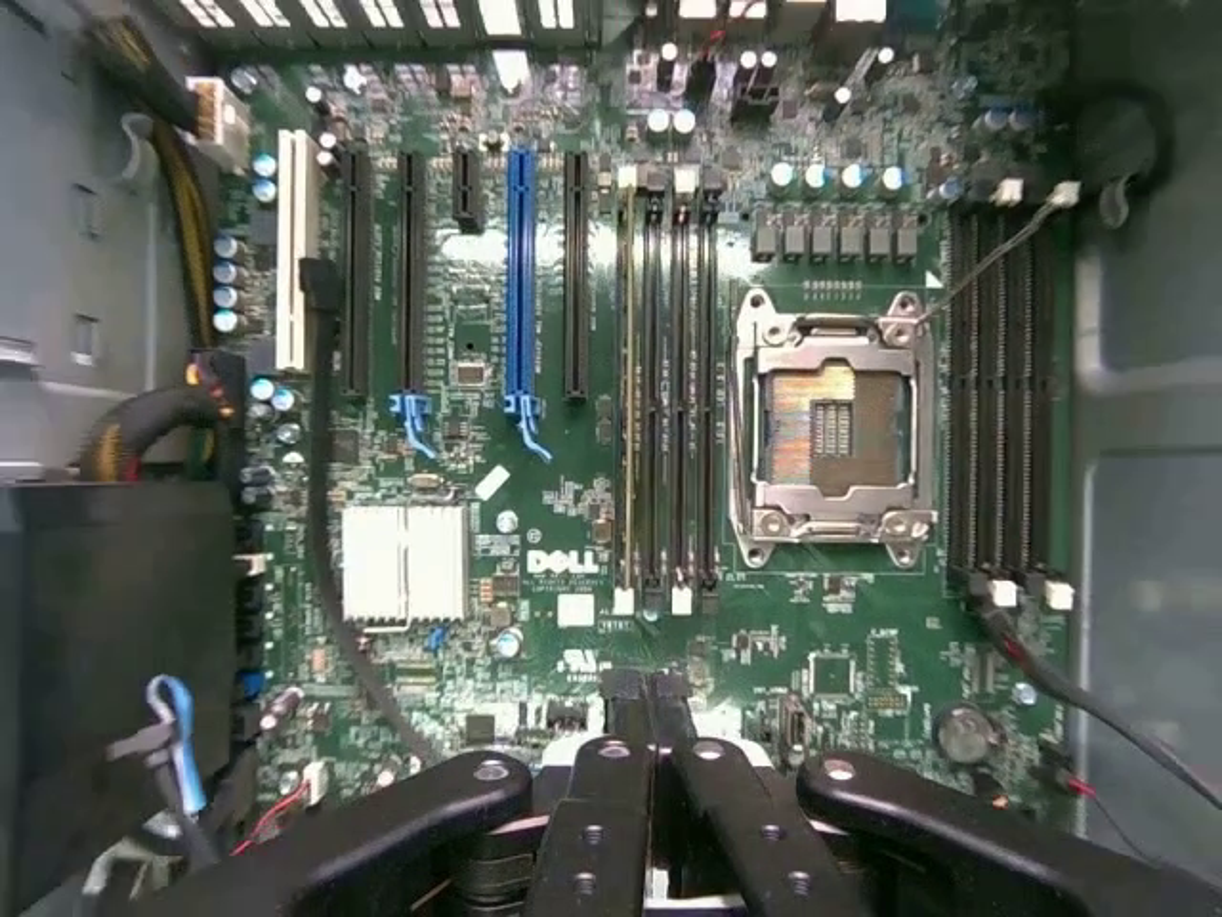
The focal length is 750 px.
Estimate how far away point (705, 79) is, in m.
0.27
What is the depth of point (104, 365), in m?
0.23
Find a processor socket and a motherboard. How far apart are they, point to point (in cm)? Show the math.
Processor socket: pixel (829, 425), depth ≈ 28.1 cm
Motherboard: pixel (684, 415), depth ≈ 28.1 cm
Difference in the image plane ≈ 5.4 cm
Depth difference = 28.1 - 28.1 = 0.0 cm
Straight-line distance = √(difference in the image plane² + depth difference²) = √(5.4² + 0.0²) = 5.4 cm
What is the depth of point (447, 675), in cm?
28.4
